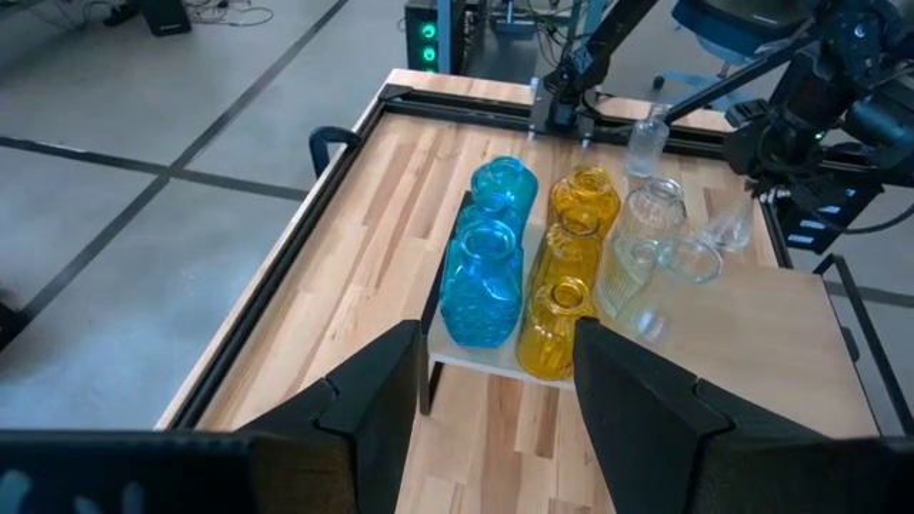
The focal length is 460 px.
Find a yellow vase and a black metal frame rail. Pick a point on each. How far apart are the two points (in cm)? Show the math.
Yellow vase: at (560, 304), depth ≈ 39.9 cm
Black metal frame rail: at (404, 100), depth ≈ 97.6 cm
Difference in the image plane ≈ 42.8 cm
Depth difference = 97.6 − 39.9 = 57.7 cm
Total distance = √(difference in the image plane² + depth difference²) = √(42.8² + 57.7²) = 71.8 cm
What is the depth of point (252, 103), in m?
2.598
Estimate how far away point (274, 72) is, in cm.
283.8
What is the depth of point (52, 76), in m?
2.709
